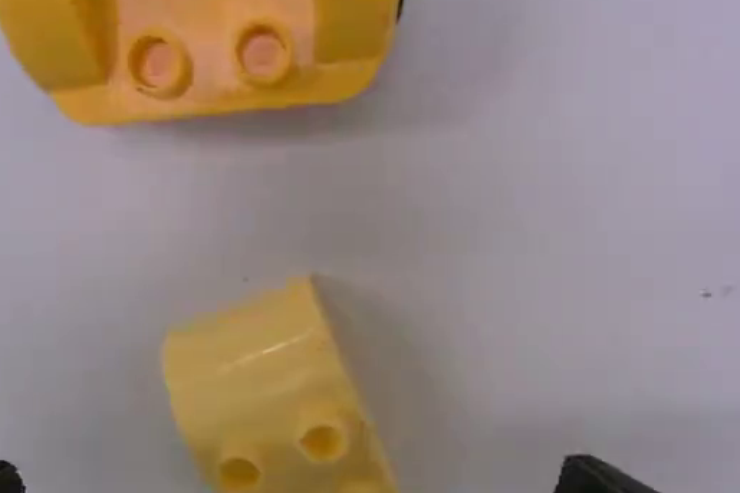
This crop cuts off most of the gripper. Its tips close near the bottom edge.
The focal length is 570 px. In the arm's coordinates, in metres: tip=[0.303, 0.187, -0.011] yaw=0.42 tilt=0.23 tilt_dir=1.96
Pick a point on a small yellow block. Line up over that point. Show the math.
Small yellow block: at (286, 430)
Spot straight below the gripper: (291, 480)
Offset right in the image: about 0.000 m
Offset up in the image: about 0.009 m
Image right, in the arm's axes = (cos(yaw), sin(yaw)) = (cos(0.42), sin(0.42)) = (0.913, 0.408)
Image up, in the arm's axes = (-sin(yaw), cos(yaw)) = (-0.408, 0.913)
Move = offset right * image right + offset up * image up = 0.000 * (0.913, 0.408) + 0.009 * (-0.408, 0.913) = (-0.004, 0.008) m
New position = tip + move = (0.303, 0.187) + (-0.004, 0.008) = (0.299, 0.195) m
Distance to move = sqrt((-0.004)^2 + 0.008^2) = 0.009 m
Lined up before moving (within 0.02 m)? 0.009 < 0.02, so yes
